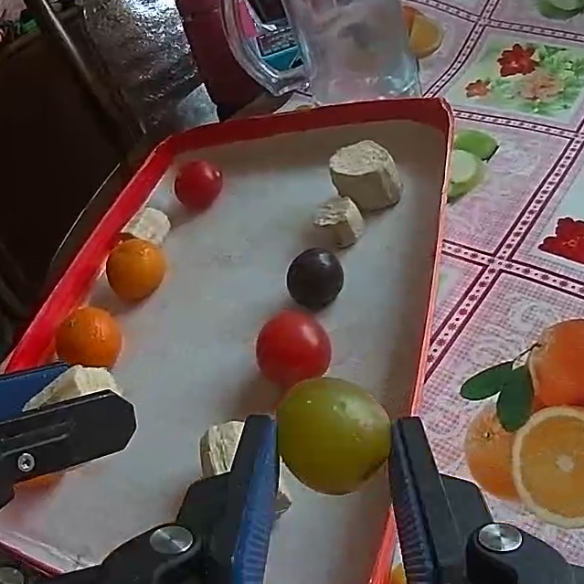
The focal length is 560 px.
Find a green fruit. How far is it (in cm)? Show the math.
Location: (332, 431)
Edges: (288, 390), (372, 474)
Span in the image = sqrt((372 - 288)^2 + (474 - 390)^2) = 119 px
Real span ≈ 2.6 cm
Depth = focal length * real span / span in the image = 560 * 2.6 / 119 = 12.2 cm
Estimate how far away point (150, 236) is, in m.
0.327
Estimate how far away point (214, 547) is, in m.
0.076
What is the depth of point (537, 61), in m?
0.379
